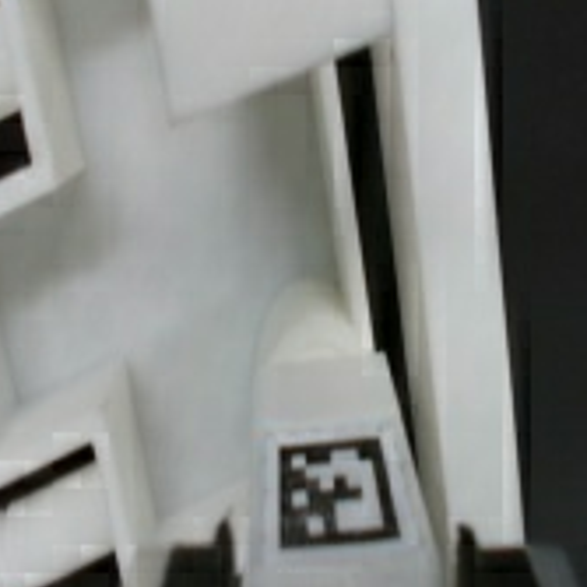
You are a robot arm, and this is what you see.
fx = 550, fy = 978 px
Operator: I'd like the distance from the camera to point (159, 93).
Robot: ~0.154 meters
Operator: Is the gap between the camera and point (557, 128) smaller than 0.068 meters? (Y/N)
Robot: N
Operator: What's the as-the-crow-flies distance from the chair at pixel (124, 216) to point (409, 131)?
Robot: ~0.080 meters
